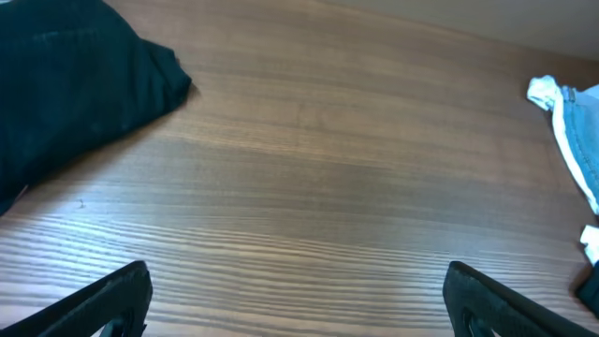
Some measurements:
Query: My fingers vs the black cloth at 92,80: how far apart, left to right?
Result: 26 centimetres left
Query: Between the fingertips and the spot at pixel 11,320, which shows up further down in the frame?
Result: the spot at pixel 11,320
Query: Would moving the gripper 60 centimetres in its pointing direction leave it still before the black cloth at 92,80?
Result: no
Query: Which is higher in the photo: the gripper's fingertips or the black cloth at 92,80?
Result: the black cloth at 92,80
